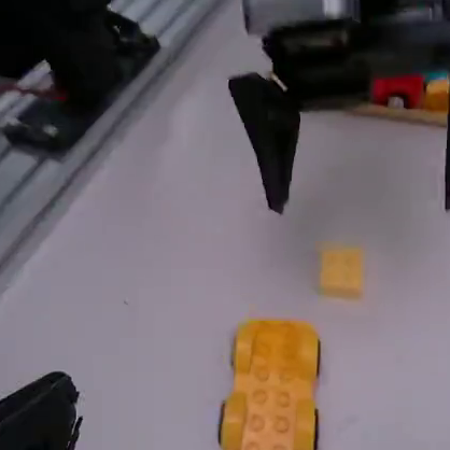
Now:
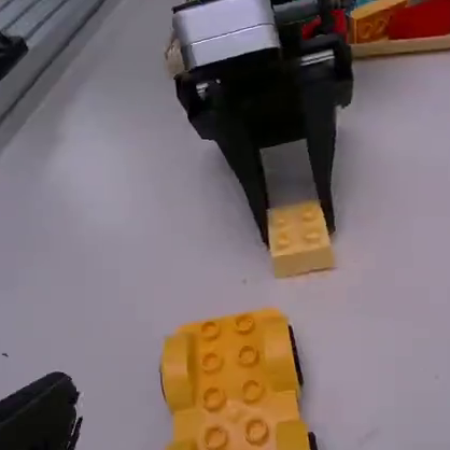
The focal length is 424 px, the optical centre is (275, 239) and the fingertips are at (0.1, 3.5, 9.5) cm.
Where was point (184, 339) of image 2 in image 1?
[252, 328]
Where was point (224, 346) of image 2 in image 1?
[274, 340]
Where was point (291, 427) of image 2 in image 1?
[305, 403]
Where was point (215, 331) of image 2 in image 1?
[270, 329]
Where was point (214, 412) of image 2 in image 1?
[261, 380]
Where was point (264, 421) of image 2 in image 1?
[290, 394]
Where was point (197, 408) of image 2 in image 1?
[250, 375]
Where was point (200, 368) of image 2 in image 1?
[257, 350]
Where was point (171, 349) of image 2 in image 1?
[243, 332]
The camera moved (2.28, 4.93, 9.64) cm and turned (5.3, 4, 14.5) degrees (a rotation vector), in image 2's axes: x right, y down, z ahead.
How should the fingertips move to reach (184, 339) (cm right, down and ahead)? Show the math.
In image 1: (252, 328)
Lens distortion: small
Without the rotation = (252, 328) rotated by (-5.3, -4, -14.5) degrees = (250, 377)
Shift in x = 250 - 184 = 66 px
Pixels from centre = 250 - 275 = -25 px
Depth = (focal length × move right - pixels from centre × move ahead) / shift = (424 × 2.28 - (-25) × 9.64) / 66 = (966.72 - (-241)) / 66 = 1207.72 / 66 = 18.3 cm
Right of the camera = (x - centre x) × depth / focal length = (184 - 275) × 18.3 / 424 = -3.9 cm
Down from the camera = (y - centre y) × depth / focal length = (339 - 239) × 18.3 / 424 = 4.3 cm
From the fingertips = (right, down, depth) - fingertips = (-3.9, 4.3, 18.3) - (0.1, 3.5, 9.5) = (-4.0, 0.8, 8.8) cm
Between the fingers? no
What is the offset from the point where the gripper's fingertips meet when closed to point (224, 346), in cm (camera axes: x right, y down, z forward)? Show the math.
In image 1: (274, 340)
Lens distortion: small
Without the rotation = (274, 340) rotated by (-5.3, -4, -14.5) degrees = (275, 383)
Shift in x = 275 - 224 = 51 px
Pixels from centre = 275 - 275 = 0 px
Depth = (focal length × move right - pixels from centre × move ahead) / shift = (424 × 2.28 - 0 × 9.64) / 51 = (966.72 - 0) / 51 = 966.72 / 51 = 19.0 cm
Right of the camera = (x - centre x) × depth / focal length = (224 - 275) × 19.0 / 424 = -2.3 cm
Down from the camera = (y - centre y) × depth / focal length = (346 - 239) × 19.0 / 424 = 4.8 cm
From the fingertips = (right, down, depth) - fingertips = (-2.3, 4.8, 19.0) - (0.1, 3.5, 9.5) = (-2.4, 1.3, 9.5) cm
Between the fingers? no
